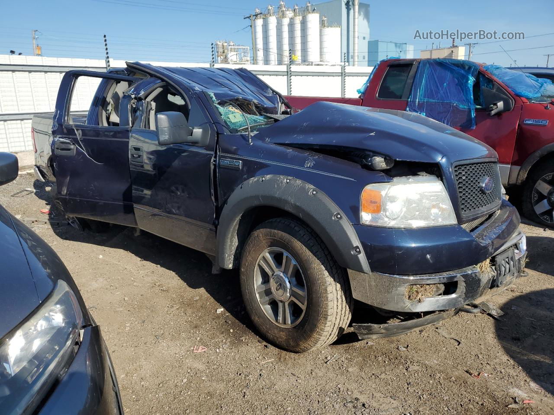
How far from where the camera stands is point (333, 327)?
2582mm

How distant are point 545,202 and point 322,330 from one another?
405 cm

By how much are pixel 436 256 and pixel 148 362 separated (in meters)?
1.90

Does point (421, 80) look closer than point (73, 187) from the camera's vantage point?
No

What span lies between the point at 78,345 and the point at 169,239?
2.13 m

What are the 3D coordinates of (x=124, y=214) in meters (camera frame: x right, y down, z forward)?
(-1.43, 0.07, 4.09)

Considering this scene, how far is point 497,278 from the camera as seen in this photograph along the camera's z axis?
8.61ft

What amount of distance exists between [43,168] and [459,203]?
17.4 feet

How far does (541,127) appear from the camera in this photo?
5.25 meters

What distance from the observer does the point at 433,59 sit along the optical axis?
6.32 meters

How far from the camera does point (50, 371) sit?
144cm

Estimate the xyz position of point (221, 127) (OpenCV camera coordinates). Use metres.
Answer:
(-0.42, -0.60, 3.27)

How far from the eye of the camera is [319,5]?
2060 inches

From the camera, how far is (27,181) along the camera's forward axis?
8.23m

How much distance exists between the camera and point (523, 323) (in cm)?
319

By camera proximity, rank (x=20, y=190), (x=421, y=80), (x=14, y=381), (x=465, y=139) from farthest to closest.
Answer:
1. (x=20, y=190)
2. (x=421, y=80)
3. (x=465, y=139)
4. (x=14, y=381)

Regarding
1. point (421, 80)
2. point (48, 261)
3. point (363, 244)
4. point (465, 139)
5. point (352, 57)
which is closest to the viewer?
point (48, 261)

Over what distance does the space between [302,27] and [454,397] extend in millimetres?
43121

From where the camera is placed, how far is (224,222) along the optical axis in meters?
3.06

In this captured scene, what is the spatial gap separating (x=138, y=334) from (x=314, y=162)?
1.77 meters

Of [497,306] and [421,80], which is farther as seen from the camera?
[421,80]

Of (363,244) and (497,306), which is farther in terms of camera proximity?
(497,306)

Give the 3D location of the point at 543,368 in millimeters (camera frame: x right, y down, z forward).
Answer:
(1623, 981, 2662)
